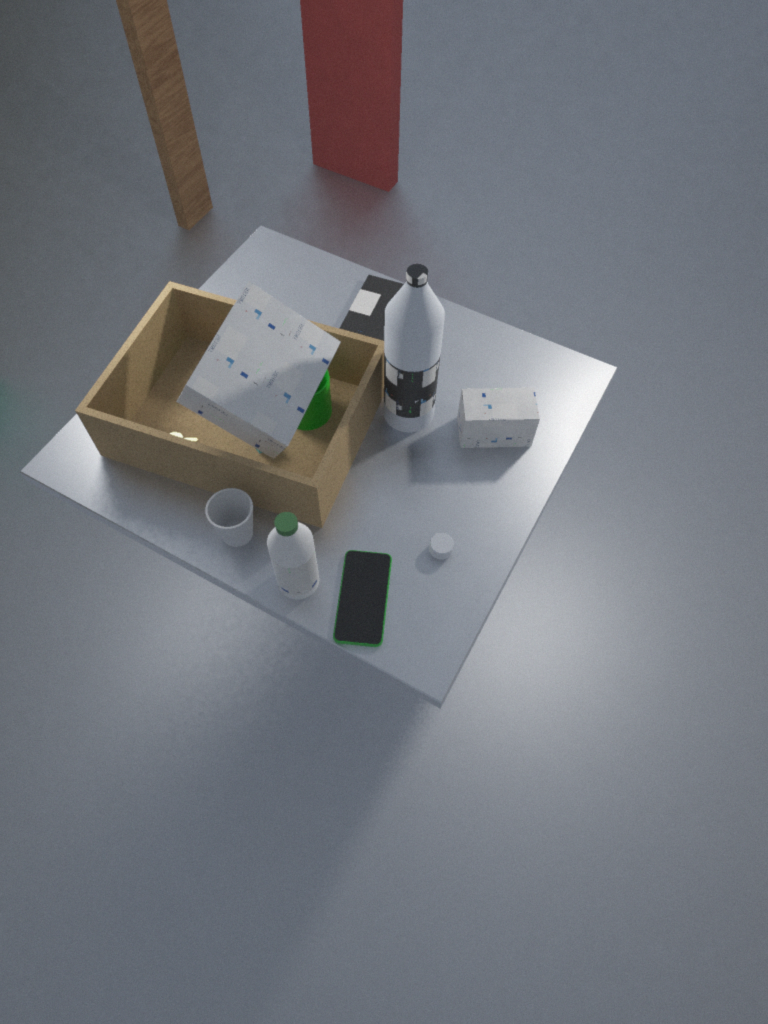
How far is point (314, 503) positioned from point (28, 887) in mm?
1148

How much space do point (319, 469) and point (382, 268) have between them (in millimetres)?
1666

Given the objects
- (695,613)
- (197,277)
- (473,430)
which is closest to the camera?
(473,430)

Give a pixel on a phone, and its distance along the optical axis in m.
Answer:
(363,598), 1.085 m

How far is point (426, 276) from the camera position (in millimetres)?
1000

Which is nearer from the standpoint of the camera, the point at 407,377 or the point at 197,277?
the point at 407,377

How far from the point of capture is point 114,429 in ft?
3.680

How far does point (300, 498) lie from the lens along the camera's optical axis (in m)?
1.095

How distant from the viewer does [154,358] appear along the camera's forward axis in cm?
126.5

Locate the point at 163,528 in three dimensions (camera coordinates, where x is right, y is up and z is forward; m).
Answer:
(-0.348, -0.026, 1.151)

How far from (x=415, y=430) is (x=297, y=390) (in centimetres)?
24.2

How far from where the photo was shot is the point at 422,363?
110.3 cm

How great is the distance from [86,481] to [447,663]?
0.653 metres

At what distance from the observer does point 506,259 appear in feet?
8.410

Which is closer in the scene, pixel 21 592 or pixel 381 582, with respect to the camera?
pixel 381 582

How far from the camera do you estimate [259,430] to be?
1055mm

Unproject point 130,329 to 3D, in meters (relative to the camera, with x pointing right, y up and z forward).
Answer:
(-0.826, 0.595, 2.378)

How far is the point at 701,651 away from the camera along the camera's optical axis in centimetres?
184.4

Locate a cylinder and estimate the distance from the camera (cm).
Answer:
[441,546], 111.7 cm
